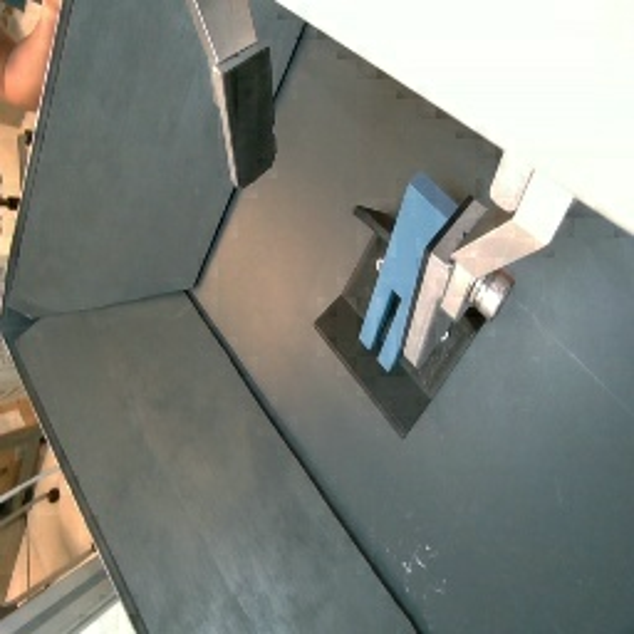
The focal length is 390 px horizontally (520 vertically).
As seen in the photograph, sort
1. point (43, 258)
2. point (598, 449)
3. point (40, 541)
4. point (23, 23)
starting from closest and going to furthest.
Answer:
1. point (598, 449)
2. point (43, 258)
3. point (23, 23)
4. point (40, 541)

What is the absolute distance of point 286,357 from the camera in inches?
17.92

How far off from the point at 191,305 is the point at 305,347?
17.6 centimetres

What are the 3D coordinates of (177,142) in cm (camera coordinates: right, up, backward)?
(-15.1, 14.9, -43.8)

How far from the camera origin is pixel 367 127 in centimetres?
38.3

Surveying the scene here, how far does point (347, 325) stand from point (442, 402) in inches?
4.16

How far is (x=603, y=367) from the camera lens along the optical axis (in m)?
0.302

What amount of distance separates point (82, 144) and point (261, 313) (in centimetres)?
24.5

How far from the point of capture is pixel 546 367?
32.2 centimetres

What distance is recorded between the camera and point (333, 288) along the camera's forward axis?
41.6 cm

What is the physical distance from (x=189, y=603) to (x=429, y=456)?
0.882 feet

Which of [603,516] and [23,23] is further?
[23,23]

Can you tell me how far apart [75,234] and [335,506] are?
1.304 ft

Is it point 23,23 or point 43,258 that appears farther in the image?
point 23,23

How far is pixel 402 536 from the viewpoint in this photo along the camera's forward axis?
0.398 m

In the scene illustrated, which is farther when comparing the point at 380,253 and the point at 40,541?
the point at 40,541

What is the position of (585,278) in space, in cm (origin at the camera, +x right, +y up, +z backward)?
(21.9, 2.3, -30.3)

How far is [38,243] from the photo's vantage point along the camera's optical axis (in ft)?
1.544

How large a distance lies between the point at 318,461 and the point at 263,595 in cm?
11.7

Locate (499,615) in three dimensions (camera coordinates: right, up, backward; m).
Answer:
(0.176, -0.208, -0.355)

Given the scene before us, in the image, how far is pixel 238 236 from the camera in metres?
0.476

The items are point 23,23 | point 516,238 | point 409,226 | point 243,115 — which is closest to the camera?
point 516,238

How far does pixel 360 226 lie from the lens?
1.298 feet
